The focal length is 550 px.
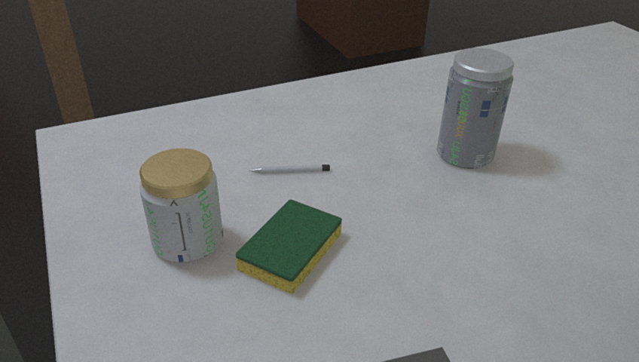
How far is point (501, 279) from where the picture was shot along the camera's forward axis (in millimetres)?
572

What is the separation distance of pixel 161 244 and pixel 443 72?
0.61 m

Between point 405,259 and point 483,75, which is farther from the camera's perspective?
point 483,75

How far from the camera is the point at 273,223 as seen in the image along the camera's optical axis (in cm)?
60.1

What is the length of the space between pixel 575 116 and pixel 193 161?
60.0 cm

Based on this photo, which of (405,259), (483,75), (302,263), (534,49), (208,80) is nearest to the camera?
(302,263)

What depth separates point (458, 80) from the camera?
2.200ft

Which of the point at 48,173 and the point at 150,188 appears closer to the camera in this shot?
the point at 150,188

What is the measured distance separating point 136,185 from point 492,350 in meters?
0.45

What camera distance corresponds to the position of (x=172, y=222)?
21.46 inches

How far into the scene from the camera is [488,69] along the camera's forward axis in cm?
65.2

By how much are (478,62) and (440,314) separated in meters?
0.31

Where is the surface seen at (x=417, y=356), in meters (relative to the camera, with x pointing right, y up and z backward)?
(0.086, -0.155, -0.490)

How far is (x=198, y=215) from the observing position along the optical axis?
551mm

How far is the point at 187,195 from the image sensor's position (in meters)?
0.53

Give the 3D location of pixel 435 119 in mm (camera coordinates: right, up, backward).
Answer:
(176, 93, -836)

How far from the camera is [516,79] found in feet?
3.12

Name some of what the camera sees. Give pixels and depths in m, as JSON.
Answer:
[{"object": "jar", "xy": [181, 204], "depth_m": 0.534}, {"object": "sponge", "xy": [288, 246], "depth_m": 0.573}, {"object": "pen", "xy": [292, 169], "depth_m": 0.714}]
